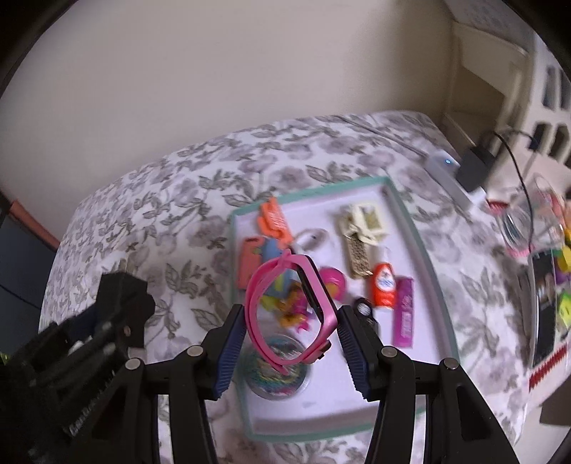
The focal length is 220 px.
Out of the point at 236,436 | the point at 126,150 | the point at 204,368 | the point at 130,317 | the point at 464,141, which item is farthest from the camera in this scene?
the point at 126,150

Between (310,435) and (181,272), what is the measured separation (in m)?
0.28

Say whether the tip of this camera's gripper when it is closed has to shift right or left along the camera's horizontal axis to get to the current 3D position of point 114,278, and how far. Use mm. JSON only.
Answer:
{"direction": "left", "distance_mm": 122}

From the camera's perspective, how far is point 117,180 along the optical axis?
54.5cm

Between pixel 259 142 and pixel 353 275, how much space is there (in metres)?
0.34

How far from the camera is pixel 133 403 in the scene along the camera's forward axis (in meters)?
0.04

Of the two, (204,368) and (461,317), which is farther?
(461,317)

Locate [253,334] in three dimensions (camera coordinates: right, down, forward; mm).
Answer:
(-20, 45, 114)

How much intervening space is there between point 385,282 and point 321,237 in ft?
0.32

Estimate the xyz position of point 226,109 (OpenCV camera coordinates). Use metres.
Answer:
(-0.150, -0.338, 0.426)

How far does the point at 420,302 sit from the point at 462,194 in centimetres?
18.3

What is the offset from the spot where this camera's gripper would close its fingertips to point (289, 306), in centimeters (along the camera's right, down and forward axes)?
(-0.1, 2.1, 9.5)

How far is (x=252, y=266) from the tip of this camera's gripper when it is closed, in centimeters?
14.0

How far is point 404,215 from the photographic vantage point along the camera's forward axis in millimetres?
254

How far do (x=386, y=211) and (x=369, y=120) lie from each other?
0.26 metres

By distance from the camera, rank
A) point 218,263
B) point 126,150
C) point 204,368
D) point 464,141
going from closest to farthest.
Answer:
point 204,368 → point 218,263 → point 464,141 → point 126,150

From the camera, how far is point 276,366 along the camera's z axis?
11.6cm

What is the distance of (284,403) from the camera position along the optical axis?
0.644 feet

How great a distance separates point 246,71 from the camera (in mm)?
352

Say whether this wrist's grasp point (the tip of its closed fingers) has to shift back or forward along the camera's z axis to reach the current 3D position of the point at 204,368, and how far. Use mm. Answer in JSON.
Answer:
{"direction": "back", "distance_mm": 58}

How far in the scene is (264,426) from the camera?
7.29 inches

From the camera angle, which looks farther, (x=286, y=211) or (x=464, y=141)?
(x=464, y=141)

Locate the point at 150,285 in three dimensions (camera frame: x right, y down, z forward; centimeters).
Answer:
(-23.0, 5.5, 30.9)

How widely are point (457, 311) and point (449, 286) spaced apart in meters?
0.03

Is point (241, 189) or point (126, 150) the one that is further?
point (126, 150)

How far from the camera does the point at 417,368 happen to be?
0.07 meters

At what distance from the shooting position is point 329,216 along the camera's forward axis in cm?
29.5
